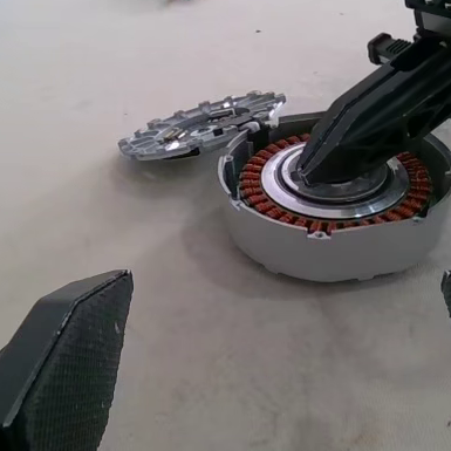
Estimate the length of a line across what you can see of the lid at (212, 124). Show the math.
Real span ~ 9.1 cm
Edges: (123, 154), (285, 100)
Apparent span = sqrt((285 - 123)**2 + (154 - 100)**2) = 171 px
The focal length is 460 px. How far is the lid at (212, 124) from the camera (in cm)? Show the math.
Distance from the camera = focal length * real span / apparent span = 460 * 9.1 / 171 = 24.5 cm
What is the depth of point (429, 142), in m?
0.19
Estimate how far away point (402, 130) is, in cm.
16.8
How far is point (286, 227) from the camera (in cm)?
16.4
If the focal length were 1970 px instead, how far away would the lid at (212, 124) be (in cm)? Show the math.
Distance from the camera = focal length * real span / apparent span = 1970 * 9.1 / 171 = 104.8 cm
